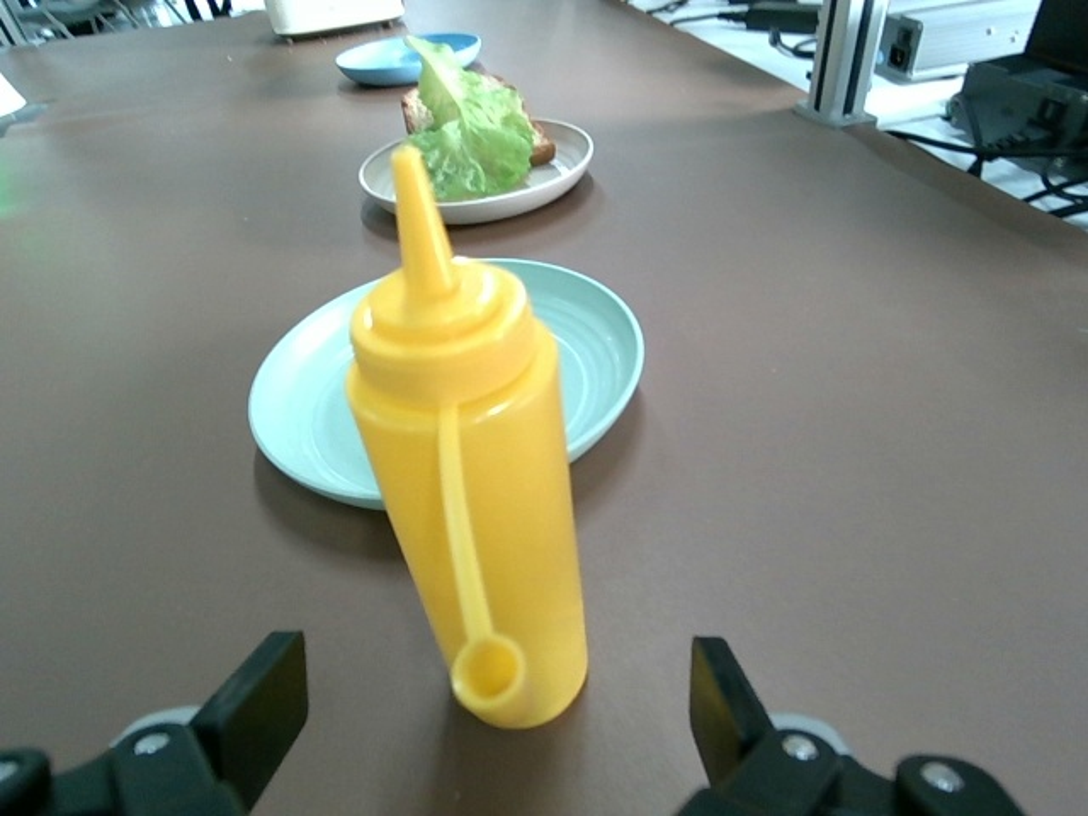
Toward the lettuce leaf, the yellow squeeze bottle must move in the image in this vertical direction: up.
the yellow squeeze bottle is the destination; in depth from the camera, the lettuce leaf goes closer
